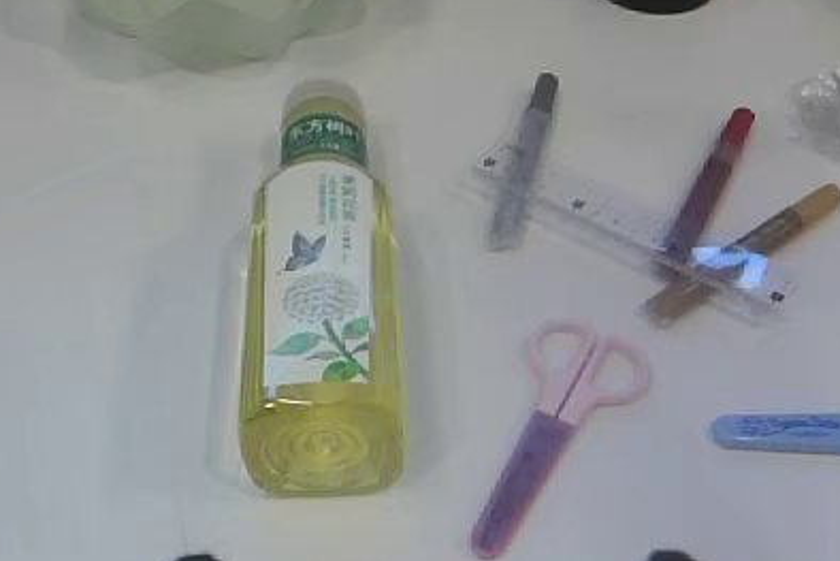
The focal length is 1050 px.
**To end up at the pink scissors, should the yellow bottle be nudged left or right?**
Right

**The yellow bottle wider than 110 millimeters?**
No

